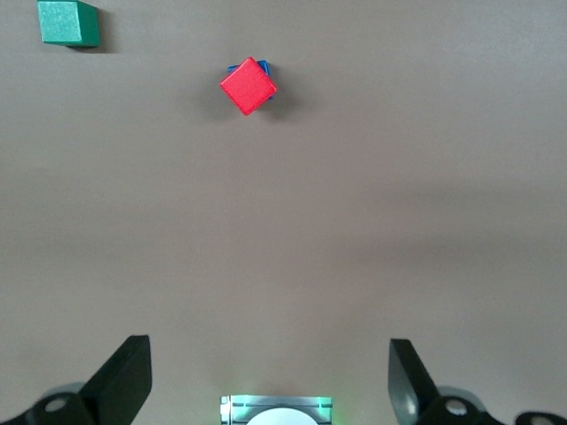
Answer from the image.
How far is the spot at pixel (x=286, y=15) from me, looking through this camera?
20.9 in.

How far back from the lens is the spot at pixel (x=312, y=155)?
23.2 in.

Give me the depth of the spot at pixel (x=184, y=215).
24.5 in.

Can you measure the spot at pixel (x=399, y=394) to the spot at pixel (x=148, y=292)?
23.3 in.

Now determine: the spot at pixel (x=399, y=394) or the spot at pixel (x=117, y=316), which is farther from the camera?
The spot at pixel (x=117, y=316).

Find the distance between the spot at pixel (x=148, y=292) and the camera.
26.1 in.

